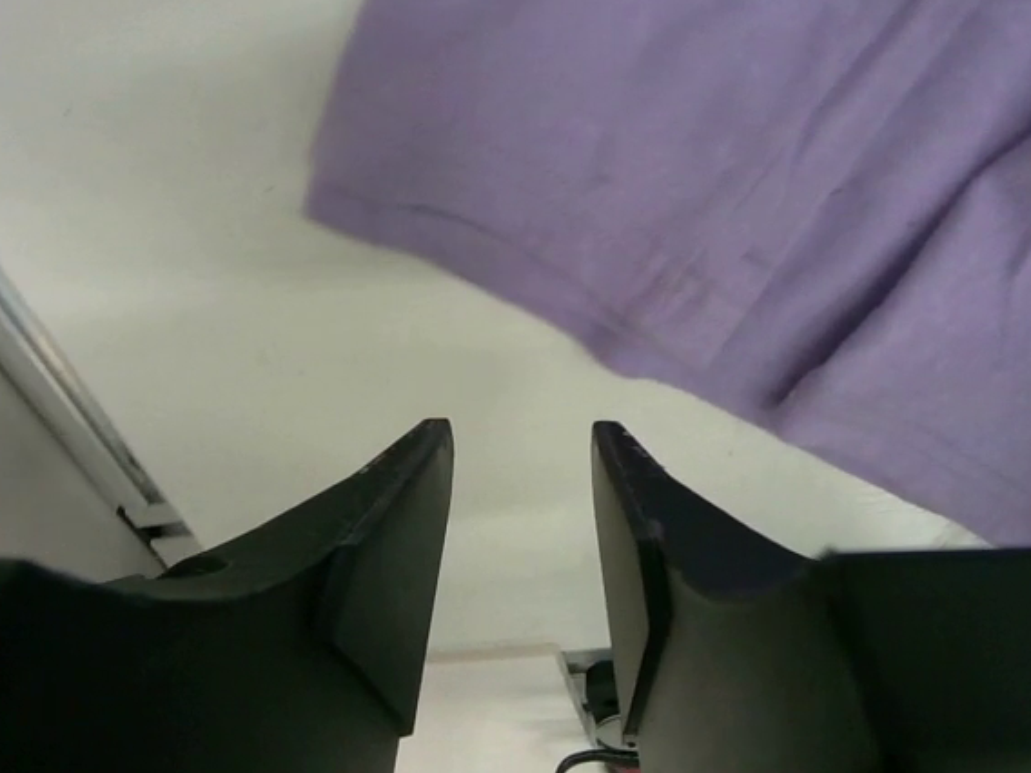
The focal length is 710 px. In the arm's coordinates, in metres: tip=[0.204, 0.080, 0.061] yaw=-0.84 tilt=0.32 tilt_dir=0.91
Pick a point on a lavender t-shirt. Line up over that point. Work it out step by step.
Lavender t-shirt: at (805, 162)
Where the gripper would land: (535, 308)
Gap right in the picture ≈ 0.066 m
Gap up in the picture ≈ 0.043 m
Picture right, in the arm's axes = (cos(yaw), sin(yaw)) = (cos(-0.84), sin(-0.84)) = (0.667, -0.745)
Picture up, in the arm's axes = (-sin(yaw), cos(yaw)) = (0.745, 0.667)
Move = gap right * picture right + gap up * picture up = 0.066 * (0.667, -0.745) + 0.043 * (0.745, 0.667) = (0.076, -0.020) m
Goal = tip + move = (0.204, 0.080) + (0.076, -0.020) = (0.280, 0.060) m
Distance to move = sqrt(0.076^2 + (-0.020)^2) = 0.079 m
Already lined up (within 0.02 m)? 0.079 >= 0.02, so no
